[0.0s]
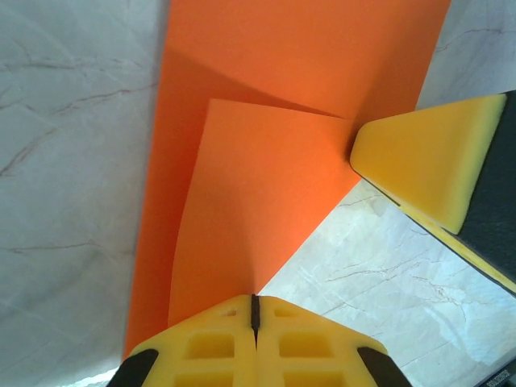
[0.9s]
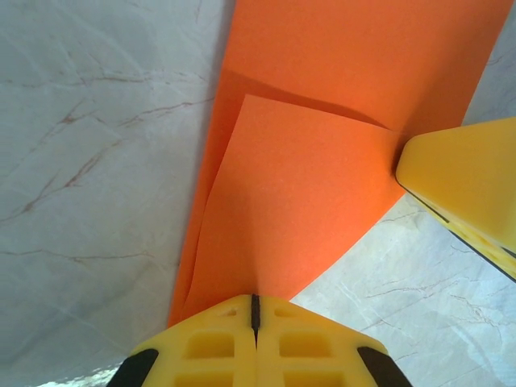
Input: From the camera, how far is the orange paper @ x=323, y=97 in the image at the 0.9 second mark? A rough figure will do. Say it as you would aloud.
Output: eight centimetres
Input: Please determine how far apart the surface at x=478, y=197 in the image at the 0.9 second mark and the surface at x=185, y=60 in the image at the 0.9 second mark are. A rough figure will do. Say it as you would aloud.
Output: eight centimetres
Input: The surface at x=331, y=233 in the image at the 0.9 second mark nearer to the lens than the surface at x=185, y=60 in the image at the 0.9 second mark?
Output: no
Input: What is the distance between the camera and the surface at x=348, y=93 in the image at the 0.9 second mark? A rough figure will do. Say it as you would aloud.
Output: nine centimetres
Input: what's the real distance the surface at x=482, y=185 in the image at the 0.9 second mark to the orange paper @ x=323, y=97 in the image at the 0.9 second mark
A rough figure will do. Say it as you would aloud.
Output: five centimetres
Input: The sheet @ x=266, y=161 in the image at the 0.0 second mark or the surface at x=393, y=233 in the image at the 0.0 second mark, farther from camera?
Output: the surface at x=393, y=233 in the image at the 0.0 second mark
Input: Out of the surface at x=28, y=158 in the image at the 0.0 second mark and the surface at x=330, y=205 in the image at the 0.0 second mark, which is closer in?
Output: the surface at x=28, y=158 in the image at the 0.0 second mark
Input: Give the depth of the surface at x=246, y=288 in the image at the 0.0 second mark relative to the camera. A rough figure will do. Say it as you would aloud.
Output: ten centimetres
